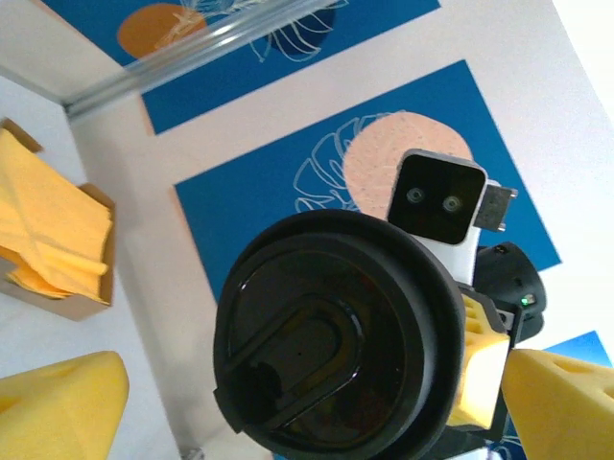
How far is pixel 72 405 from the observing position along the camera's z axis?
2.94 inches

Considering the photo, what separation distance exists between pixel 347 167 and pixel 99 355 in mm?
664

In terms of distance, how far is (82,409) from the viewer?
0.078m

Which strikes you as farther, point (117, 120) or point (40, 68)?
point (117, 120)

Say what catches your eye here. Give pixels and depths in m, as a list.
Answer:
- black lid (336, 356): 0.108 m

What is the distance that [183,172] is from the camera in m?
0.758

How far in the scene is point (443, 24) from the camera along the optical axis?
0.721 metres

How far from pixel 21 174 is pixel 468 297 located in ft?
1.870

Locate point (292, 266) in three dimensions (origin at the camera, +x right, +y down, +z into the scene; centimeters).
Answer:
(-0.5, 1.1, 11.5)

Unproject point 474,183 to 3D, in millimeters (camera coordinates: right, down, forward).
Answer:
(80, -22, 181)

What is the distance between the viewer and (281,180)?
0.735 meters

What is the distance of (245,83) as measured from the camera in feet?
2.489

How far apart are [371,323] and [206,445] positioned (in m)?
0.743

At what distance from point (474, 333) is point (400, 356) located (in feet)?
0.142

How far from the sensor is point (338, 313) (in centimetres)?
10.8

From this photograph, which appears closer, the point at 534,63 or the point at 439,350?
the point at 439,350

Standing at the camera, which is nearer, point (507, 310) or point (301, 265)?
point (301, 265)

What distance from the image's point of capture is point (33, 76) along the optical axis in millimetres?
677
